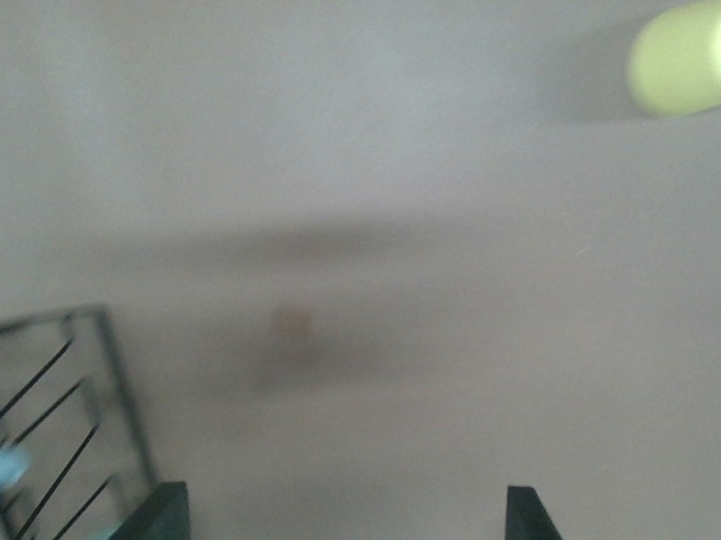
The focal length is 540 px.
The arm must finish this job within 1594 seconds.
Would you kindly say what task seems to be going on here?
The gripper seems to be moving over a pale surface, perhaps to handle the items near it, but the exact task isn't clear.
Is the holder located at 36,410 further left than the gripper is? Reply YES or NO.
YES.
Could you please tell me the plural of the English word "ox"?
Oxen
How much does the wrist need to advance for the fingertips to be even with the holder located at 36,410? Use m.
Roughly 0.261 meters.
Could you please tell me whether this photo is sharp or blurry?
Blurry overall
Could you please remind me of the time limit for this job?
1594 seconds
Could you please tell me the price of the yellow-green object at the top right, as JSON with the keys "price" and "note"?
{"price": null, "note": "The price can't be told from the photo."}
